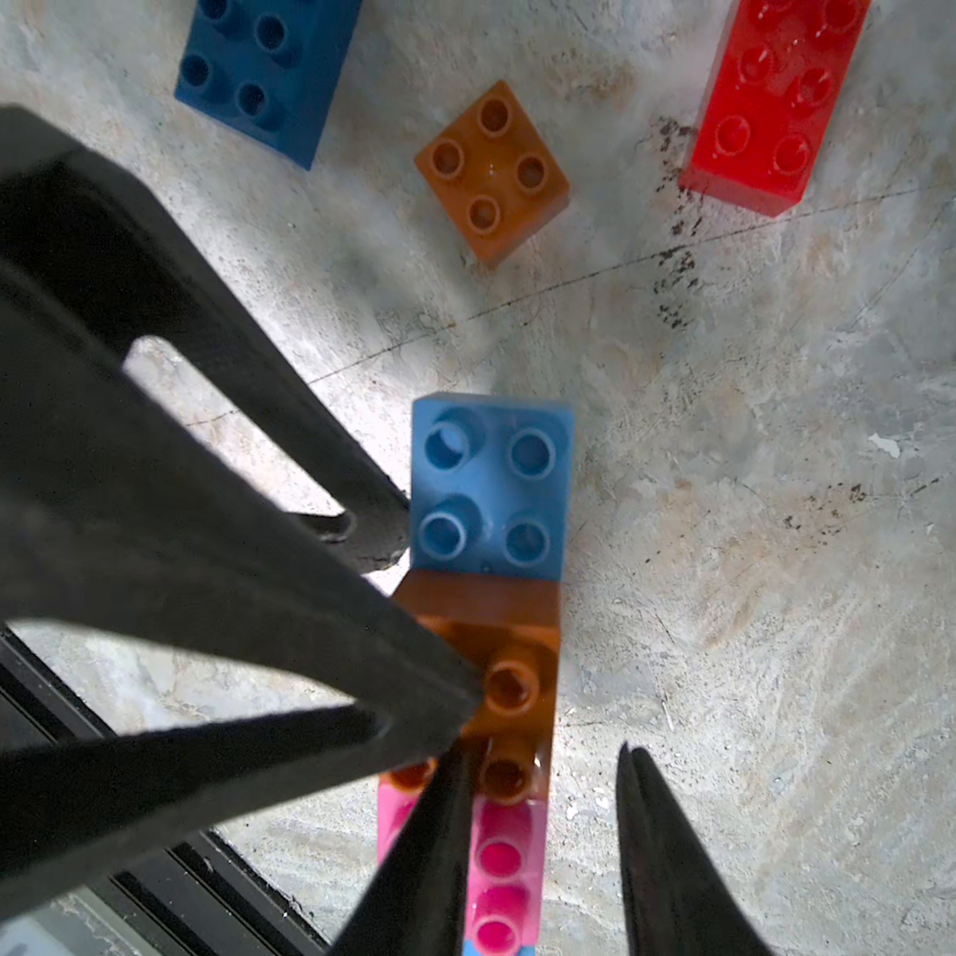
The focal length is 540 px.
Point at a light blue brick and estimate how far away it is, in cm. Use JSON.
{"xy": [489, 446], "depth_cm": 10.1}
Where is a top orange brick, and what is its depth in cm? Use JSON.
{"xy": [499, 184], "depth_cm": 14.7}
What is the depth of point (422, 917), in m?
0.067
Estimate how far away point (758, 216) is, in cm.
16.3
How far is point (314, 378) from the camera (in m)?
0.178
